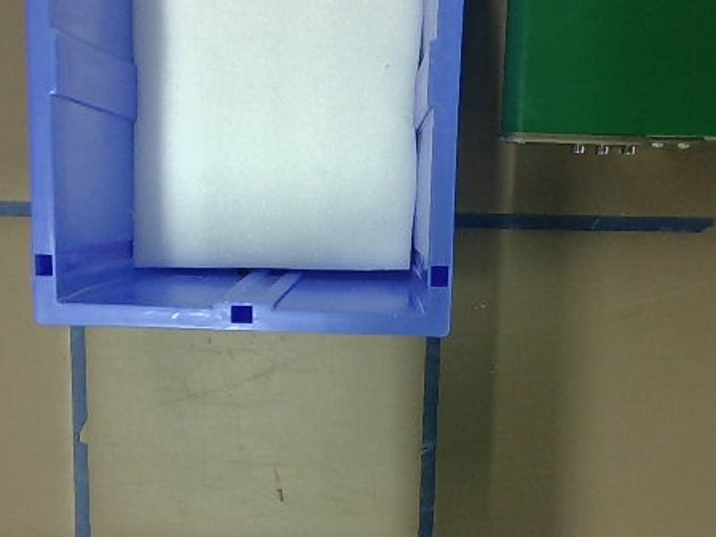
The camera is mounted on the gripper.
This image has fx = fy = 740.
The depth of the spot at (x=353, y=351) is 50.3 cm.
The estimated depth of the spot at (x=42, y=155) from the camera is 36.1 cm.
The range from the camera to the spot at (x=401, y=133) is 45.2 cm.
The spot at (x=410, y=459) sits 51.0 cm from the camera.
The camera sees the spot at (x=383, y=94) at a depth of 45.0 cm.
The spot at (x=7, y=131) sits 49.5 cm from the camera.
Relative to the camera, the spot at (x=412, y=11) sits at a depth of 44.4 cm.
